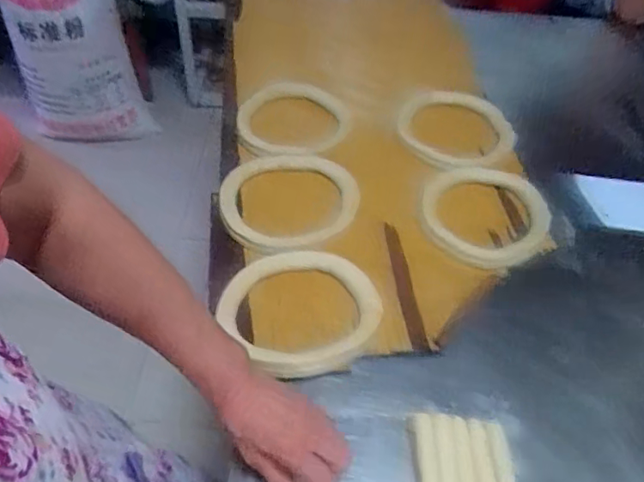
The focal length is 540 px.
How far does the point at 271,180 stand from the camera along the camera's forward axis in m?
0.79

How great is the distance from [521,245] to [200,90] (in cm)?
170.2

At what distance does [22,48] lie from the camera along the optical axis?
5.891ft

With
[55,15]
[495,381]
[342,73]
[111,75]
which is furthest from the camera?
[111,75]

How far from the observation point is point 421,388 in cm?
57.6

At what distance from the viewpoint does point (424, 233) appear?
0.70 m

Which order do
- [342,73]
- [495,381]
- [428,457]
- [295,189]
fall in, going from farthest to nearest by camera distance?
[342,73]
[295,189]
[495,381]
[428,457]

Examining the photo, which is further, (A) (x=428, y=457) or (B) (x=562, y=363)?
(B) (x=562, y=363)

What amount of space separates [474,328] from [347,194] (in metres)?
0.27

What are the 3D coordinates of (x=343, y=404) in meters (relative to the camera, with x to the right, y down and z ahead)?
(0.022, 0.168, 0.551)

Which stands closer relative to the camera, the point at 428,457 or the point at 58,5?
the point at 428,457

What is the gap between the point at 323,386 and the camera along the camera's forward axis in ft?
1.84

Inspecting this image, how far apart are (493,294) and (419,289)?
9.5 centimetres

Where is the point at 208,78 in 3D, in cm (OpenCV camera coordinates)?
(-44.3, -63.4, 209.0)

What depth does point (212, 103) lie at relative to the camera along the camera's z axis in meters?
2.11

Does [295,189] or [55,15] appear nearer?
[295,189]

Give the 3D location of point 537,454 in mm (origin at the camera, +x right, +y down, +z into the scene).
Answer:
(215, 215, 537)

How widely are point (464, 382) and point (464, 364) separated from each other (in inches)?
0.86

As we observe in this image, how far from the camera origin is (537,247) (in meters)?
0.70

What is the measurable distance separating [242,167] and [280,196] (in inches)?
2.78

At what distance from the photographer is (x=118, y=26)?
1875 millimetres

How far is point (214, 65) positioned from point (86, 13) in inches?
18.09

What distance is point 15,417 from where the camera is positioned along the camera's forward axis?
225mm
